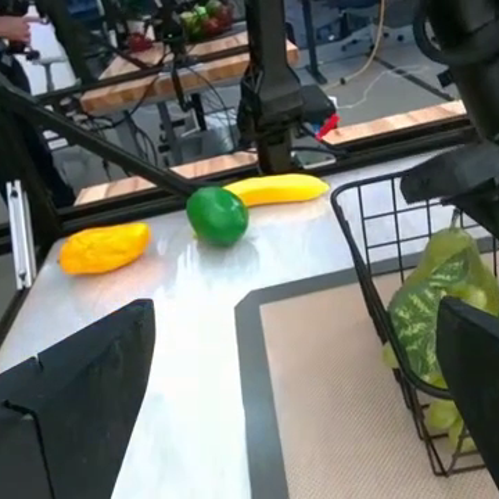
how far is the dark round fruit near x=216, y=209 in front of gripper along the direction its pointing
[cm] 42.8 cm.
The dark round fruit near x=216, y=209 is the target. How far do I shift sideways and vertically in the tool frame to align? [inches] Left: 2.6 in / down: 3.7 in.
